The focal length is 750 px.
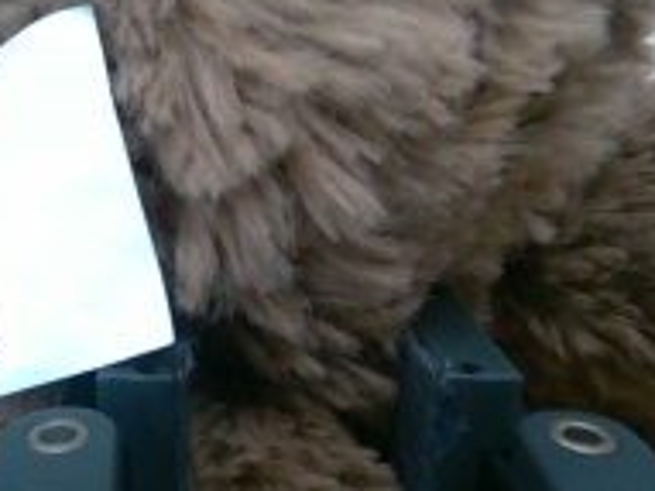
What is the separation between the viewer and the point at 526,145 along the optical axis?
3.52 inches

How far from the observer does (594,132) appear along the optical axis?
0.303ft

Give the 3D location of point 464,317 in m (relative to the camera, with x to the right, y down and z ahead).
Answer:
(0.015, 0.008, 0.090)

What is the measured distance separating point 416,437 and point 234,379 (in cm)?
2.2

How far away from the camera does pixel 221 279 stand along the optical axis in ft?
0.262

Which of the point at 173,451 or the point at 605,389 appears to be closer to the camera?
the point at 173,451

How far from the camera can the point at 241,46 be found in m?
0.080

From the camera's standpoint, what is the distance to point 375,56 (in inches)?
3.16

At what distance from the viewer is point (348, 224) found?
0.080 metres

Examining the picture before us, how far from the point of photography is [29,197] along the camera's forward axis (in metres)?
0.078

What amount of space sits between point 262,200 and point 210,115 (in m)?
0.011

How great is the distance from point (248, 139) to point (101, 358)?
28 mm

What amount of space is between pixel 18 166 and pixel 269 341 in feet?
0.111

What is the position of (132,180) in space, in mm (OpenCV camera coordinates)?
(-21, -7, 78)

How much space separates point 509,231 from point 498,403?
0.078ft

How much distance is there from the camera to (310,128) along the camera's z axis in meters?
0.081

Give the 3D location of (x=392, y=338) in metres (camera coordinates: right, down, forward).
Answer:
(0.007, 0.011, 0.088)

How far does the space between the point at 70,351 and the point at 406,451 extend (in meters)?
0.039

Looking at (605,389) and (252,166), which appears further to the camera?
(605,389)

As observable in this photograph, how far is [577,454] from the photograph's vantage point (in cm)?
7.1
